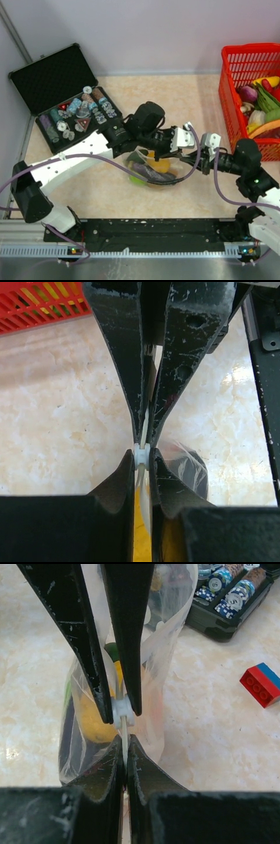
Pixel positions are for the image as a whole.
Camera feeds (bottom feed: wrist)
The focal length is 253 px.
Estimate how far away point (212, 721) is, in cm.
39.1
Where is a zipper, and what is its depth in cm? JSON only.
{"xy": [121, 710], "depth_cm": 11.3}
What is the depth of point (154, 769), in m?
0.094
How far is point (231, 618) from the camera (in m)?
0.463
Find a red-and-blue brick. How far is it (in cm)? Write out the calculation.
Pixel: (265, 685)
Endpoints: (247, 668), (279, 700)
Size in pixels = √((279 − 247)² + (700 − 668)²) = 45 px
Actual size ≈ 6.9 cm
Distance = focal length × actual size ÷ size in pixels = 253 × 6.9 ÷ 45 = 38.8 cm
